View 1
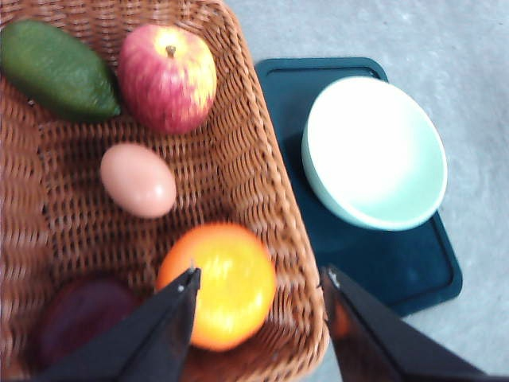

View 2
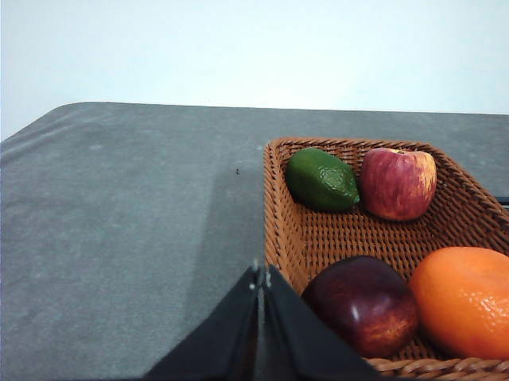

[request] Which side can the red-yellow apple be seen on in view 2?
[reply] right
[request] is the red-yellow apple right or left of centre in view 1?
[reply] left
